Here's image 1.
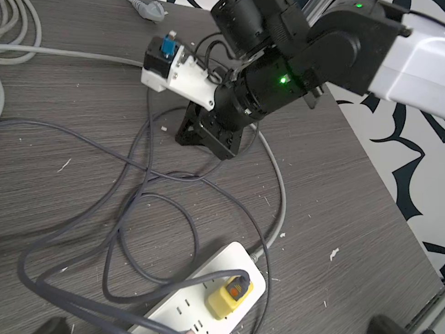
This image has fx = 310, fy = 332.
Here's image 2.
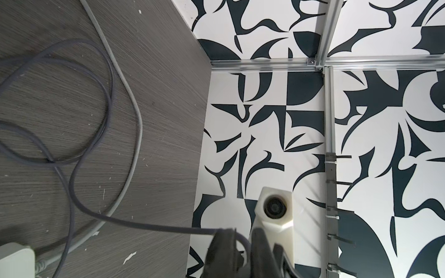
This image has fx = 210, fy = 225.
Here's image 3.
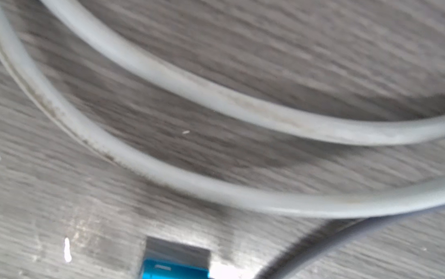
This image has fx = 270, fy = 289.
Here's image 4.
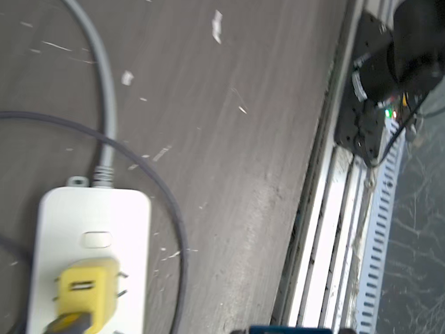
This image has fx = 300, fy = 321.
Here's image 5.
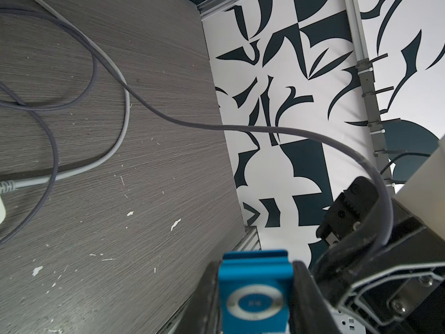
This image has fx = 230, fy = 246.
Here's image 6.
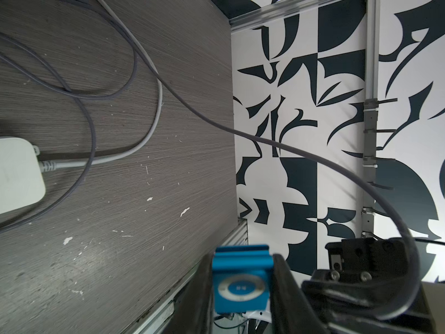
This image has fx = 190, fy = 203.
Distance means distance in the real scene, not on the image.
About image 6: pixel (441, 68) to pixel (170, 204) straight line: 78.3cm
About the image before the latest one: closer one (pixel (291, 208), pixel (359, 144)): Pixel (359, 144)
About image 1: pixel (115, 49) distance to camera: 49.9cm
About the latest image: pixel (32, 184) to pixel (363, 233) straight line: 77.4cm
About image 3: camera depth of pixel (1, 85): 7.1cm
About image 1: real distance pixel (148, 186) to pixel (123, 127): 9.2cm
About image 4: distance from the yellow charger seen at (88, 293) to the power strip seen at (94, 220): 6.6cm
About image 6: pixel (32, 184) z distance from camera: 23.4cm
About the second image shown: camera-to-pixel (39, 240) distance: 29.0cm
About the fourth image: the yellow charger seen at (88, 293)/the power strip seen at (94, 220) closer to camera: The yellow charger
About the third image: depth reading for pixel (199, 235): 9.4cm
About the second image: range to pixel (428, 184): 59.4cm
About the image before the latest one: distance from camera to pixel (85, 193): 38.4cm
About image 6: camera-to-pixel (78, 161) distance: 28.6cm
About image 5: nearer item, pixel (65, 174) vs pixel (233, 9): Pixel (65, 174)
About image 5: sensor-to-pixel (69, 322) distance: 35.1cm
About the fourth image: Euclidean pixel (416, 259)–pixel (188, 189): 33.4cm
